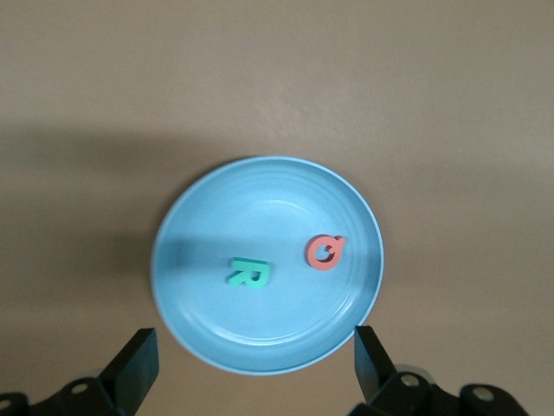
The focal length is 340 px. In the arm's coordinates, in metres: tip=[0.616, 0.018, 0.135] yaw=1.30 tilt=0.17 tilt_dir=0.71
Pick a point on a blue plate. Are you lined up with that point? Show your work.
Blue plate: pixel (256, 208)
Spot straight below the gripper: (243, 246)
Gap right in the picture ≈ 0.012 m
Gap up in the picture ≈ 0.034 m
Picture right, in the arm's axes = (cos(yaw), sin(yaw)) = (cos(1.30), sin(1.30)) = (0.267, 0.964)
Picture up, in the arm's axes = (-sin(yaw), cos(yaw)) = (-0.964, 0.267)
Move = gap right * picture right + gap up * picture up = 0.012 * (0.267, 0.964) + 0.034 * (-0.964, 0.267) = (-0.030, 0.021) m
Target = tip + move = (0.616, 0.018) + (-0.030, 0.021) = (0.586, 0.039) m
Length of the move = sqrt((-0.030)^2 + 0.021^2) = 0.037 m
Lined up (within 0.02 m)? 0.037 >= 0.02, so no
